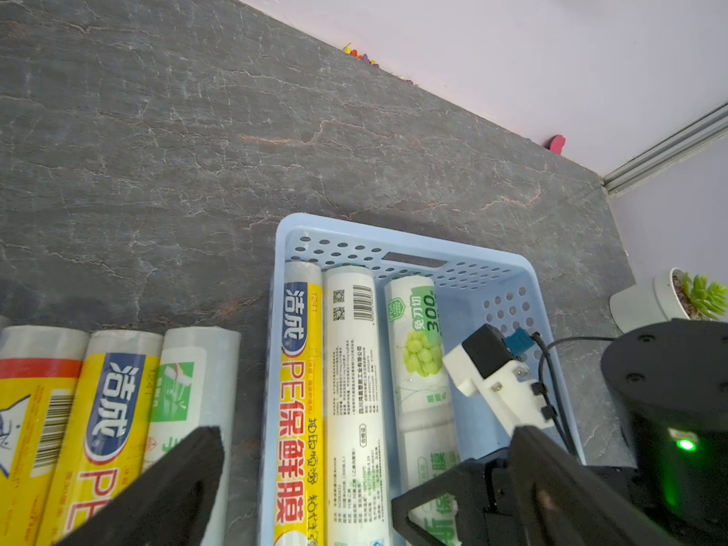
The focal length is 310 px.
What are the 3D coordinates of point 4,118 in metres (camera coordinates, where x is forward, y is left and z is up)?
(0.225, 0.272, 0.109)

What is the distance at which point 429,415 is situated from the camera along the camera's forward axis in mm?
241

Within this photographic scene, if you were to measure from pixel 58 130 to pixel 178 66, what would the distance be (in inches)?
4.90

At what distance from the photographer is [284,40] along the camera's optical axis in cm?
38.3

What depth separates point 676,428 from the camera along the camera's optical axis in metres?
0.105

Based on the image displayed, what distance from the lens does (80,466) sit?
0.158 metres

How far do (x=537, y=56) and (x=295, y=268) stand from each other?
1.670 ft

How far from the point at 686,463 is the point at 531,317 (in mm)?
203

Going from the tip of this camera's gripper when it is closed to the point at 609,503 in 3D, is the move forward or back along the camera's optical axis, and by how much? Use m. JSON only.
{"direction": "back", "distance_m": 0.031}

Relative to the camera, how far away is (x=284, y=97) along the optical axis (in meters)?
0.352

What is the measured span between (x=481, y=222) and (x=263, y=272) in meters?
0.310

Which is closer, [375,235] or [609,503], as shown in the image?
[609,503]

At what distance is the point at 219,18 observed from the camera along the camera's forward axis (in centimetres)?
35.0

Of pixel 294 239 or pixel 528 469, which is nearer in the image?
pixel 528 469

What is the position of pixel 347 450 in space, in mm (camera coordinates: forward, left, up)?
(216, 12, -116)

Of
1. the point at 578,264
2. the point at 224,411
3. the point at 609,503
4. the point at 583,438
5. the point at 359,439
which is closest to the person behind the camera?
the point at 609,503

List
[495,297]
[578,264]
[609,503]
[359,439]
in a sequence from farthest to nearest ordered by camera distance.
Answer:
1. [578,264]
2. [495,297]
3. [359,439]
4. [609,503]

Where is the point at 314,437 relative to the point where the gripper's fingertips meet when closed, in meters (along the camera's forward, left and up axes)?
(0.113, 0.032, -0.055)

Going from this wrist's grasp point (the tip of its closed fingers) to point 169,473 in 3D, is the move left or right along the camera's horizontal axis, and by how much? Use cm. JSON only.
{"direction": "left", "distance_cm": 4.8}

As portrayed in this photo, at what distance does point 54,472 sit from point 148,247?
0.142 metres

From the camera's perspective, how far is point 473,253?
0.924ft

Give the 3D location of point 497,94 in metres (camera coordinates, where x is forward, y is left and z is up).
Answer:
(0.530, -0.231, 0.289)

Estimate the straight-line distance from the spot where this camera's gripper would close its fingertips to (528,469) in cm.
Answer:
4.7

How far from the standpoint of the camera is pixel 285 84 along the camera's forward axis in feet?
1.180

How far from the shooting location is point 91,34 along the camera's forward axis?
0.276m

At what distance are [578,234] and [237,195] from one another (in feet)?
1.836

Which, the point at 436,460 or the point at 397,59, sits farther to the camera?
the point at 397,59
